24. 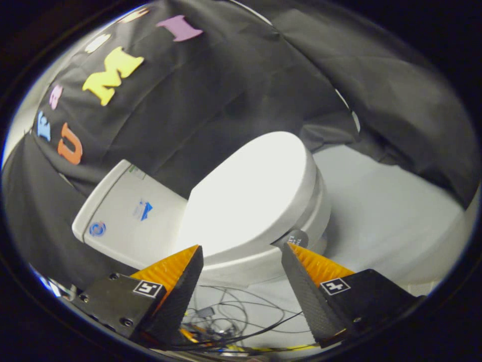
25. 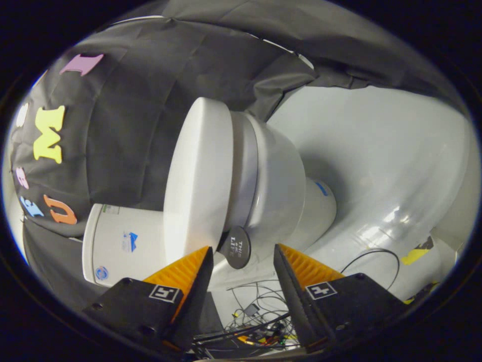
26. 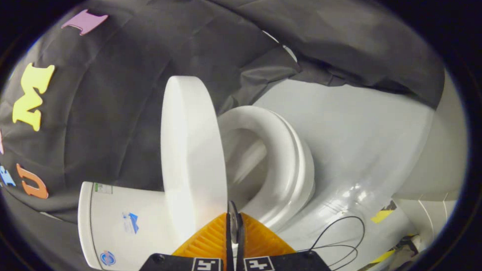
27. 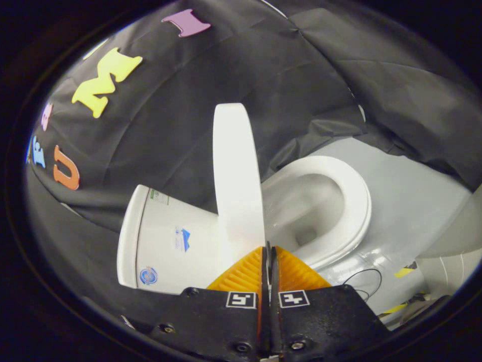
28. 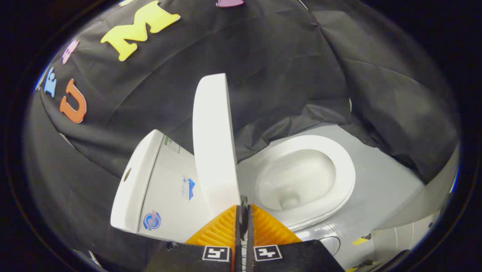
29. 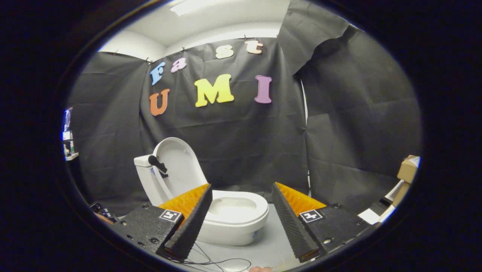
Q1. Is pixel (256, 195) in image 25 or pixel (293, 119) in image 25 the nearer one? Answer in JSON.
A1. {"estimate": "pixel (256, 195) in image 25"}

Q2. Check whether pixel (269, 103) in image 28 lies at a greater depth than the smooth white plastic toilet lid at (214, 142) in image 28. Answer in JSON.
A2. {"estimate": true}

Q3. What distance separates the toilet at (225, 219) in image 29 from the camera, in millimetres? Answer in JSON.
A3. {"estimate_mm": 396}

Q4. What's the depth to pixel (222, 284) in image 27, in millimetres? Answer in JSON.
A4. {"estimate_mm": 80}

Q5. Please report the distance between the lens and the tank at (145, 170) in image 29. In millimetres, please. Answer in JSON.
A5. {"estimate_mm": 387}

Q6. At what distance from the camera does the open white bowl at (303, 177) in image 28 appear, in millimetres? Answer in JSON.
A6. {"estimate_mm": 551}

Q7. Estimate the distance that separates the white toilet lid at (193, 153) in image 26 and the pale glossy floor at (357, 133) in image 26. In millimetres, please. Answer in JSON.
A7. {"estimate_mm": 700}

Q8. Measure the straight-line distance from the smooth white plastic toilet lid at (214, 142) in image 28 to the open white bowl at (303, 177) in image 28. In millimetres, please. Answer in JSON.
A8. {"estimate_mm": 542}

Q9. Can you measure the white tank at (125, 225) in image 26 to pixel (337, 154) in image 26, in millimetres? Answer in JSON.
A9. {"estimate_mm": 816}

